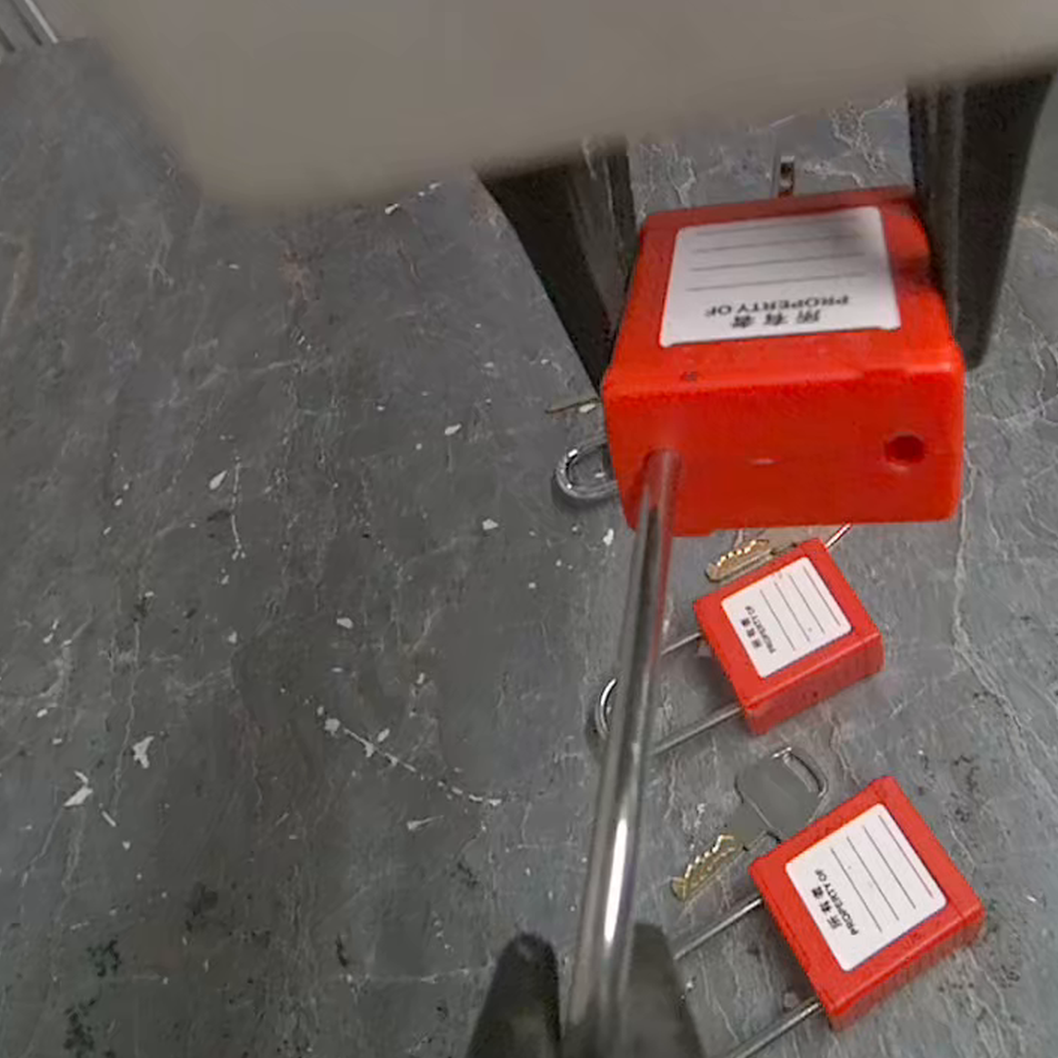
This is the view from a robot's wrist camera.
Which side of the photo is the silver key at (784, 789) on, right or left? right
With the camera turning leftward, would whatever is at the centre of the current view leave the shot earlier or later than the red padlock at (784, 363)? later
